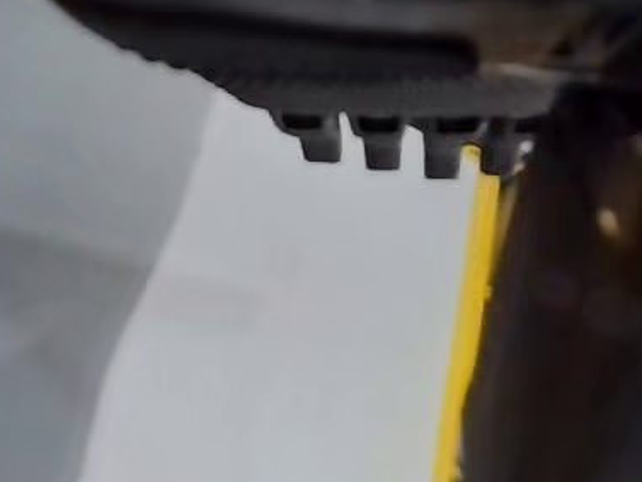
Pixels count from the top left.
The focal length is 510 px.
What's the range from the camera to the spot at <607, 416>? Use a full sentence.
The spot at <607, 416> has a depth from the camera of 0.045 metres.
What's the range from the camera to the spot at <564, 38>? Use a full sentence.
The spot at <564, 38> has a depth from the camera of 0.046 metres.
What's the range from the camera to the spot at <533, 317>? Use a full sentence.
The spot at <533, 317> has a depth from the camera of 0.047 metres.
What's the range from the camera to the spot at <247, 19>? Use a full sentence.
The spot at <247, 19> has a depth from the camera of 0.051 metres.
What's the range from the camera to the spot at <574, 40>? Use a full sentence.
The spot at <574, 40> has a depth from the camera of 0.046 metres.
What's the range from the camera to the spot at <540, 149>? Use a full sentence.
The spot at <540, 149> has a depth from the camera of 0.052 metres.
